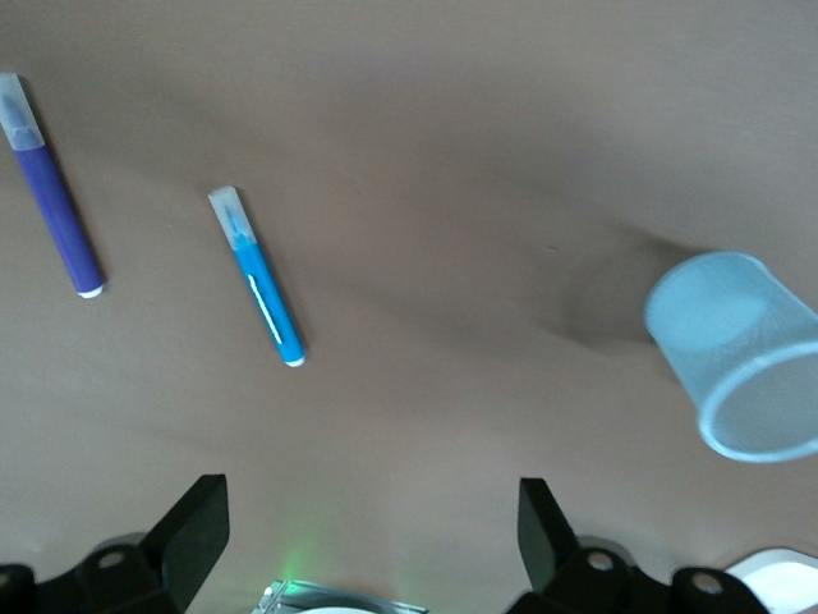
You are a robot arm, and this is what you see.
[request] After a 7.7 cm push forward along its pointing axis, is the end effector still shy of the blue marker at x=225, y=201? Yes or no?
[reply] Yes.
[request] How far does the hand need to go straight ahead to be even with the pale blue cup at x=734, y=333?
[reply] Around 10.0 cm.
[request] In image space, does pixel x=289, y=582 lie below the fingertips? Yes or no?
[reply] Yes.
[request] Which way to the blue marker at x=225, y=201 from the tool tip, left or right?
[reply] Left.
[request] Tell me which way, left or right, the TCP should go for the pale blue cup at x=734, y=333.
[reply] Right.
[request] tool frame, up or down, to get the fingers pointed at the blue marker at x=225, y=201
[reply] Up.
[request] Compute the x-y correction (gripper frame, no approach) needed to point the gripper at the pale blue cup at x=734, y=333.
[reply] 18.3 cm right, 3.5 cm up.
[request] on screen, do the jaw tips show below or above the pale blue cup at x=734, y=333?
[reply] Below.
